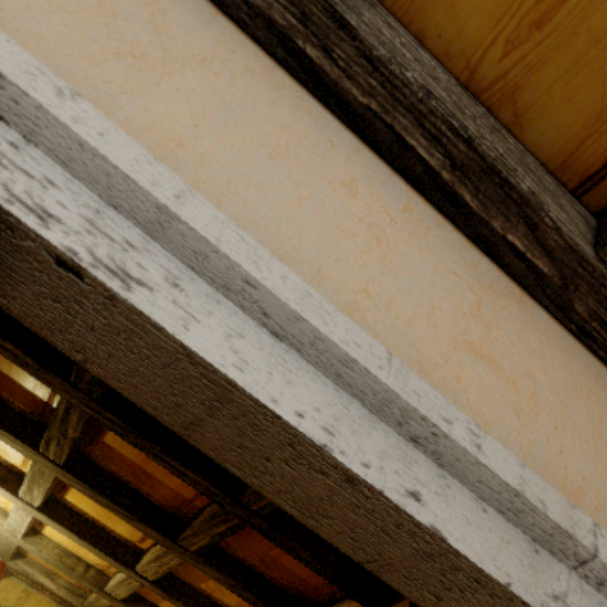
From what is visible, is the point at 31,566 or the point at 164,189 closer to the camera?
the point at 164,189

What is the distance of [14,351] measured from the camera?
8.20ft

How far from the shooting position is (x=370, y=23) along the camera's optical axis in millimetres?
1228

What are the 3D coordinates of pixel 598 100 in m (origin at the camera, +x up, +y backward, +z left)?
(0.37, -1.21, -0.56)

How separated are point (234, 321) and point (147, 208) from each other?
20 cm

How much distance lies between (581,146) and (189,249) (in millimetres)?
843

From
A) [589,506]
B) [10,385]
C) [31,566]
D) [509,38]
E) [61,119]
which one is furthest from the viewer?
[31,566]

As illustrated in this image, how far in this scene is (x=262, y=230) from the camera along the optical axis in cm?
104

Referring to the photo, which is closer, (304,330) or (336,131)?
(304,330)

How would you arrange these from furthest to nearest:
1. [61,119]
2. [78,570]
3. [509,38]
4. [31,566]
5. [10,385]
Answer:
[31,566]
[78,570]
[10,385]
[509,38]
[61,119]

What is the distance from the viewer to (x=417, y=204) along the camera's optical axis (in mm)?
1319

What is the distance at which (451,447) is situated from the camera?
93cm

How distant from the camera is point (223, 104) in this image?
1.16m

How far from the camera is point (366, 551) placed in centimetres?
99

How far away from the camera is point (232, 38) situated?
1.28 m

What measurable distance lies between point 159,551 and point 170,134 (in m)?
2.94

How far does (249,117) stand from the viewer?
3.88ft

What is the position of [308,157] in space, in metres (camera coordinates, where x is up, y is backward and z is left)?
(0.26, -1.21, -0.01)

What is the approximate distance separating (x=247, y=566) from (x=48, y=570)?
2673 mm

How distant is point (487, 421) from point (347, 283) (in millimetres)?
359

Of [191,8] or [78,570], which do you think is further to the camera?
[78,570]

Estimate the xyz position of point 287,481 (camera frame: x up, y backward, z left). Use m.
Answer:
(-0.30, -0.96, 0.03)

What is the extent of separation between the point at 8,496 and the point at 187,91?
11.3 ft
